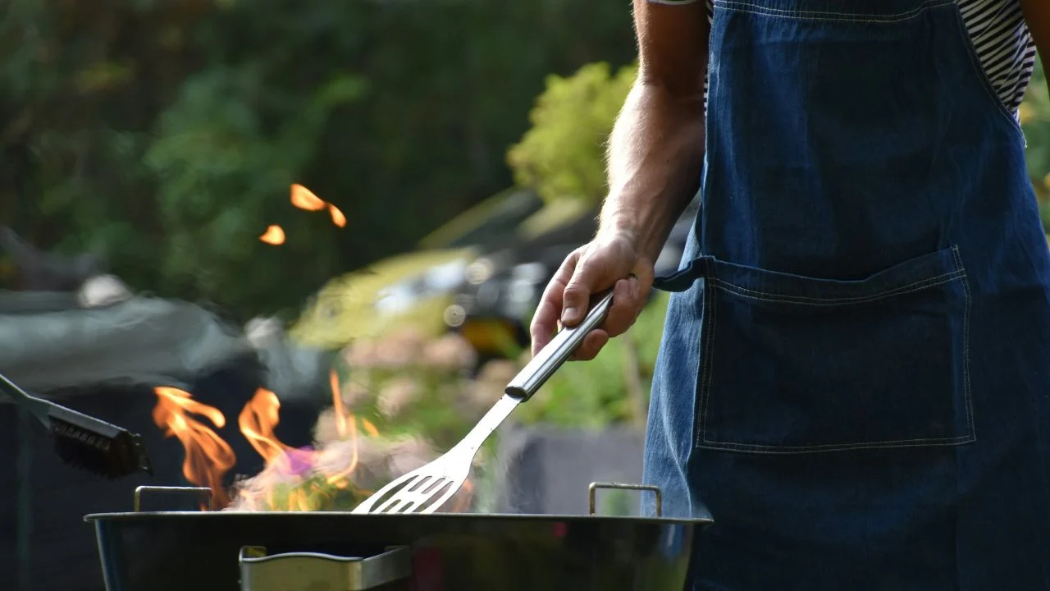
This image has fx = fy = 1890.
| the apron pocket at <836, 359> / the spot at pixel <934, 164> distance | 0.23 metres |
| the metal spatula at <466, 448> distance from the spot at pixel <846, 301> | 0.43 metres |
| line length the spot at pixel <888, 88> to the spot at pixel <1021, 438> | 0.38 metres |
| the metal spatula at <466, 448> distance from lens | 1.82 metres |
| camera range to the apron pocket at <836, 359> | 1.94 metres |
